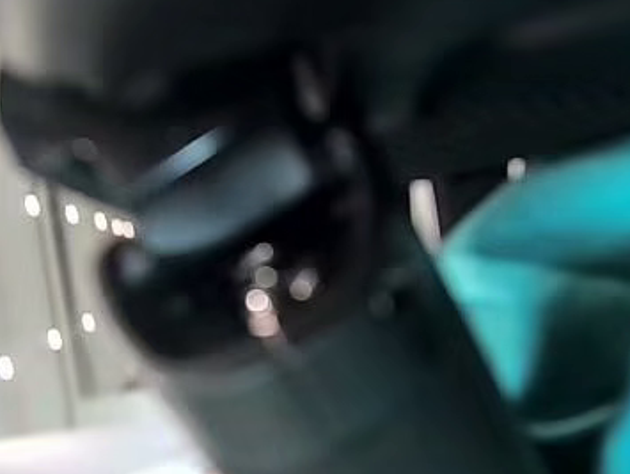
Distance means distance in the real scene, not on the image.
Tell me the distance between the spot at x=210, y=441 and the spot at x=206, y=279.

20 millimeters

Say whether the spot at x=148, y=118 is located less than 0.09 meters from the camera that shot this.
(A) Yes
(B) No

A

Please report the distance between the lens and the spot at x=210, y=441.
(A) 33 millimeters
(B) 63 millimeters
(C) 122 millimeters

B

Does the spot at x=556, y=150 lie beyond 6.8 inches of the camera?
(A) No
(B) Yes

A

